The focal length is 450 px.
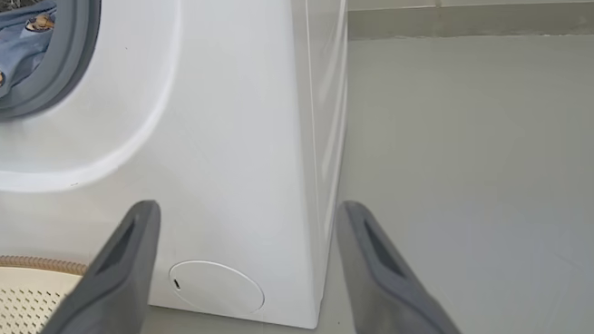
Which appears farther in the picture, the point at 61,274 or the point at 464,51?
the point at 464,51

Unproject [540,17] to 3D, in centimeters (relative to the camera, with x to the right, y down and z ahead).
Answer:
(45.7, -28.2, 88.7)

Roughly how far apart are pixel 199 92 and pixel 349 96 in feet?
1.804

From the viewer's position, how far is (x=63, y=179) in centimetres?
38.8

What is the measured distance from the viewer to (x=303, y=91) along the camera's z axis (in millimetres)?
297

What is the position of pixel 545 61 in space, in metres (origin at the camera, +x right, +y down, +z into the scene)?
(0.435, -0.187, 0.835)

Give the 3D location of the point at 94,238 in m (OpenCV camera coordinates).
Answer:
(-0.204, 0.073, 0.432)

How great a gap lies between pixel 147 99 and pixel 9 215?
24.4cm

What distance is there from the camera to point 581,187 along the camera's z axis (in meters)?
0.616

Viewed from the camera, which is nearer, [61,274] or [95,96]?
[95,96]

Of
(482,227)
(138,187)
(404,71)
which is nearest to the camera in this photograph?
(138,187)

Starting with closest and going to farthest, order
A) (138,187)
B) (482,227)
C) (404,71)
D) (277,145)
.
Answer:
(277,145), (138,187), (482,227), (404,71)

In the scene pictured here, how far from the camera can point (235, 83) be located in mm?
282

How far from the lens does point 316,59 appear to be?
34.3 centimetres

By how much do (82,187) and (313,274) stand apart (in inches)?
8.79

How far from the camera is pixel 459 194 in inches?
24.63

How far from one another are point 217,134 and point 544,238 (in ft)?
1.433

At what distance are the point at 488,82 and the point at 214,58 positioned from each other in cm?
65.9

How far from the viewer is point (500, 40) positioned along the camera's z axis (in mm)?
902

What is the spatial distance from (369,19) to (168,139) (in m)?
0.709

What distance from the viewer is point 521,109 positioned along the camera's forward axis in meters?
0.743

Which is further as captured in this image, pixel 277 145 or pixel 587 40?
pixel 587 40

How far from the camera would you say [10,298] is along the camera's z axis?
46.2 centimetres
